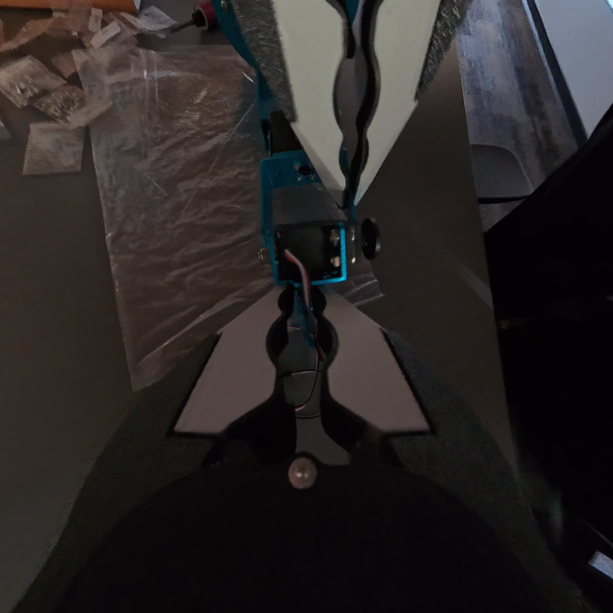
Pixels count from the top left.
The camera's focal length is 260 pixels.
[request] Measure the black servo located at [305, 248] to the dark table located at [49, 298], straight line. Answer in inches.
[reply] 6.9 in
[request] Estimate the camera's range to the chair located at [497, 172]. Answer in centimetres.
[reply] 36.1 cm
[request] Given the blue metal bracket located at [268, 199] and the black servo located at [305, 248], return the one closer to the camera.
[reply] the black servo
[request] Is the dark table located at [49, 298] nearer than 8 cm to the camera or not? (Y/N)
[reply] N
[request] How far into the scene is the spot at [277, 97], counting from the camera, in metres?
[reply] 0.114 m
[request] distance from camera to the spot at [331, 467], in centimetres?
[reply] 5.2 cm
